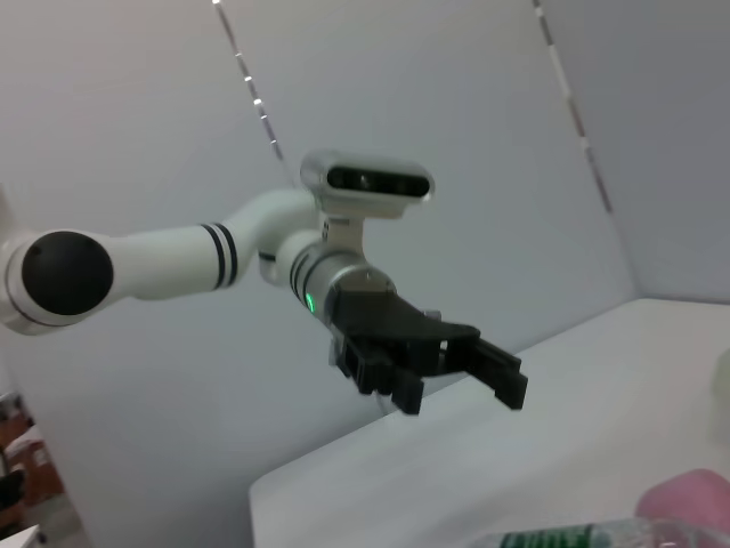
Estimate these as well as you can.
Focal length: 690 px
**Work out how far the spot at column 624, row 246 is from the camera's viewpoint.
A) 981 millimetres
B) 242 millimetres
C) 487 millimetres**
A

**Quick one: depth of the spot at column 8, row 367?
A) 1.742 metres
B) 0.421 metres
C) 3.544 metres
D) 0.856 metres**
D

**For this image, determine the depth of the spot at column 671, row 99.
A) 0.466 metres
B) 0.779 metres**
B

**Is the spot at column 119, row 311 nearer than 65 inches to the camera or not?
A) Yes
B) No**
A

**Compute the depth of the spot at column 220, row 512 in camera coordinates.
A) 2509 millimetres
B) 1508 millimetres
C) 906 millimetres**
C

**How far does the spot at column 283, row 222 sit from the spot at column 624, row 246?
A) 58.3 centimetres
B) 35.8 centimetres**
A

